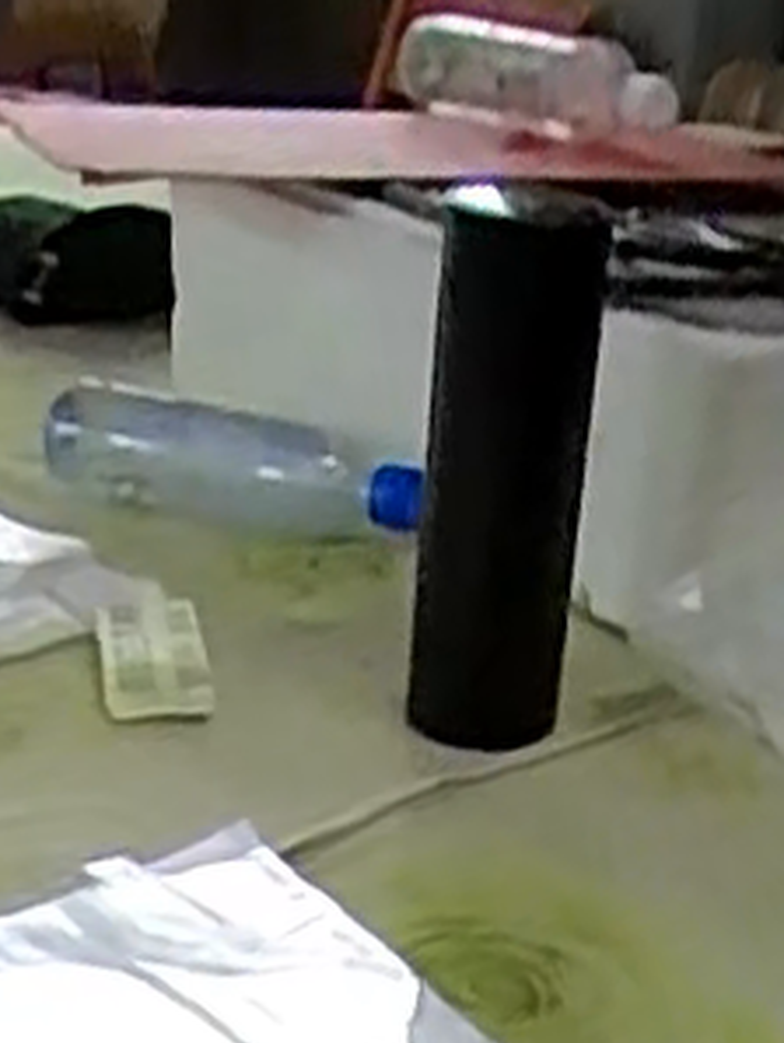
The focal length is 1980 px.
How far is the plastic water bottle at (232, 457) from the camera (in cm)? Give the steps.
Edge pixels: (44, 426), (421, 510)
True size ≈ 20.1 cm
Apparent size = √((421 − 44)² + (510 − 426)²) = 386 px
Depth = focal length × true size ÷ apparent size = 1980 × 20.1 ÷ 386 = 103.1 cm
